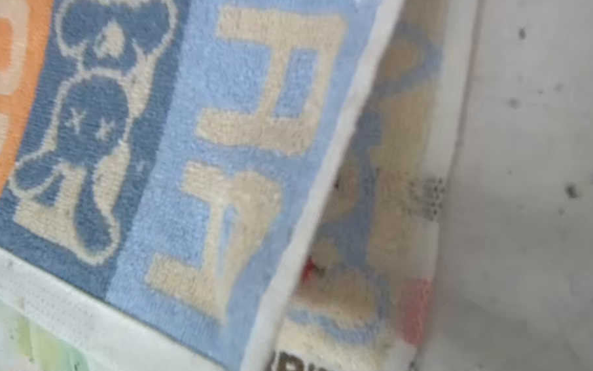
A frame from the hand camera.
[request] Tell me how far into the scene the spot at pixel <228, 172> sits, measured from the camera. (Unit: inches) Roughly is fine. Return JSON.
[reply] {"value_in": 5}
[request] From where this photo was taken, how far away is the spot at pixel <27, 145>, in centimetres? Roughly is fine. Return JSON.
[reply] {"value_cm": 15}
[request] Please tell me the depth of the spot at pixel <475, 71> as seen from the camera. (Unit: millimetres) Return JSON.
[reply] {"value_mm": 108}
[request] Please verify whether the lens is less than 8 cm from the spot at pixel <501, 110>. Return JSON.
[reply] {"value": false}
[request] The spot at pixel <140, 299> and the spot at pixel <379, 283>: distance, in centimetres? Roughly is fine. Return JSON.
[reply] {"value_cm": 7}
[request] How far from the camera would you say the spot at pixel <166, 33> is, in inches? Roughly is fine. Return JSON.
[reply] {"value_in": 5}
